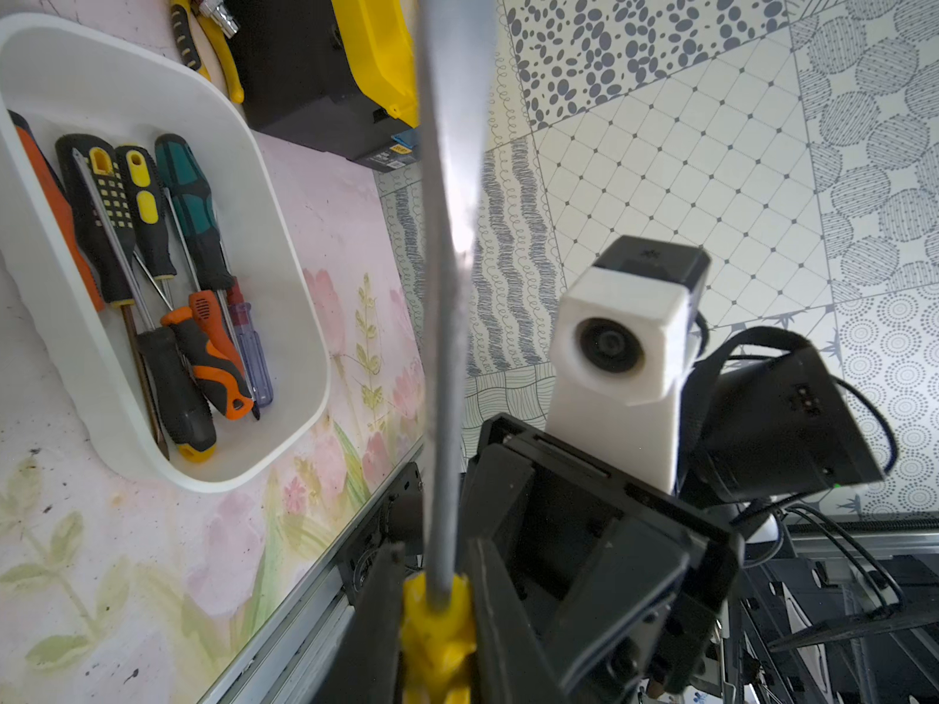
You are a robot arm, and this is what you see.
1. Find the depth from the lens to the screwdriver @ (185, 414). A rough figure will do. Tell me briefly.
258 millimeters or so.
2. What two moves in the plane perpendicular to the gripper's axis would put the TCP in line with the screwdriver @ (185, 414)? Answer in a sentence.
Go 163 millimeters to the left and 68 millimeters down.
